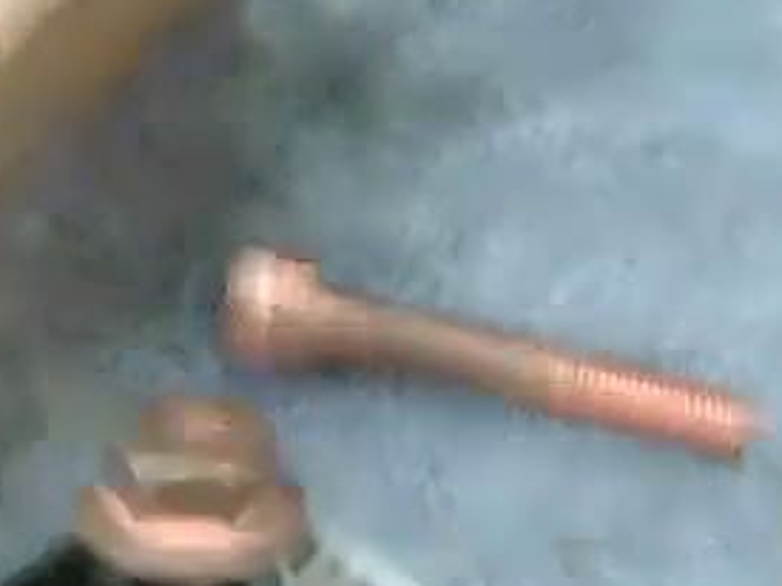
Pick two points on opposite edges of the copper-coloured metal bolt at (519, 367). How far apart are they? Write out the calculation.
Physical span: about 8.2 cm
Edge pixels: (226, 300), (764, 424)
Apparent span = sqrt((764 - 226)^2 + (424 - 300)^2) = 552 px
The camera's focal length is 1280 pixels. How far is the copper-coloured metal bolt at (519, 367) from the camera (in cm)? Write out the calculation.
Depth = focal length * physical span / apparent span = 1280 * 8.2 / 552 = 19.0 cm
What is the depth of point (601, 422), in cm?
19.1
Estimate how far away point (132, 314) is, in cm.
20.6
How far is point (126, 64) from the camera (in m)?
0.20
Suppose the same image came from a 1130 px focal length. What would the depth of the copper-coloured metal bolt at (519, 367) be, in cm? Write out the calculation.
Depth = focal length * physical span / apparent span = 1130 * 8.2 / 552 = 16.8 cm
